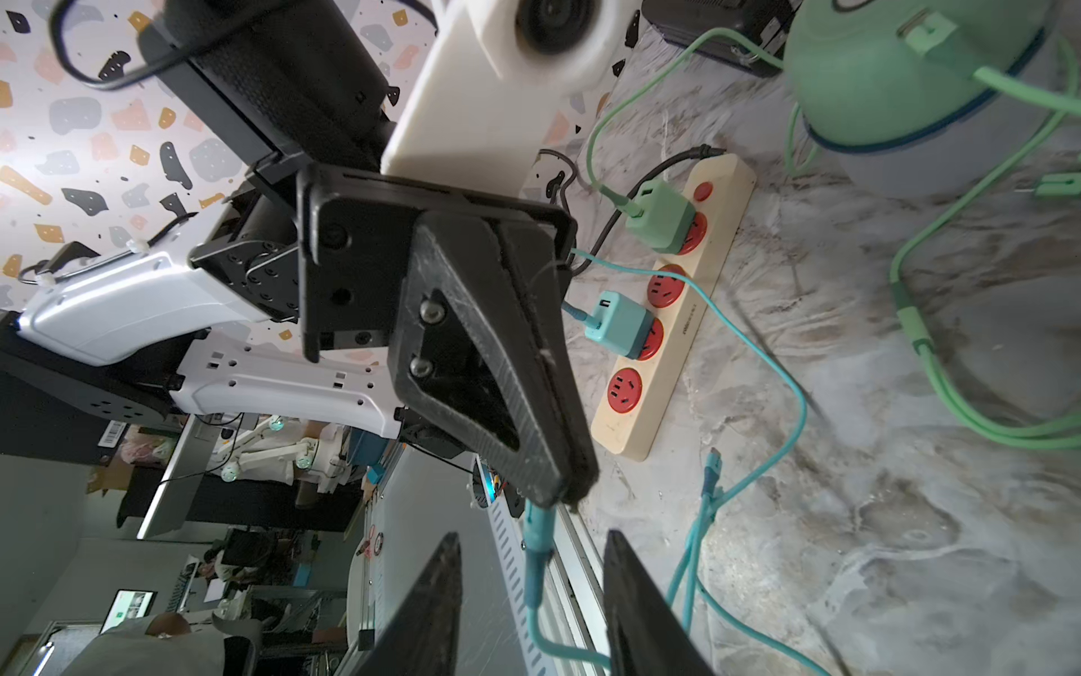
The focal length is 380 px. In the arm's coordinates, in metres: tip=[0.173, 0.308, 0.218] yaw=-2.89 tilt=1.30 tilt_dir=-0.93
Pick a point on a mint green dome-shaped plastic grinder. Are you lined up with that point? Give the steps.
Mint green dome-shaped plastic grinder: pixel (912, 75)
Where the gripper would land if it went straight down: (855, 597)
Gap right in the picture ≈ 0.126 m
Gap up in the picture ≈ 0.164 m
Picture right, in the arm's axes = (cos(yaw), sin(yaw)) = (cos(-2.89), sin(-2.89)) = (-0.969, -0.249)
Picture up, in the arm's axes = (-sin(yaw), cos(yaw)) = (0.249, -0.969)
Move = gap right * picture right + gap up * picture up = 0.126 * (-0.969, -0.249) + 0.164 * (0.249, -0.969) = (-0.081, -0.190) m
New position = tip + move = (0.173, 0.308) + (-0.081, -0.190) = (0.092, 0.118) m
Length of the move = sqrt((-0.081)^2 + (-0.190)^2) = 0.207 m
Lined up (within 0.02 m)? 0.207 >= 0.02, so no
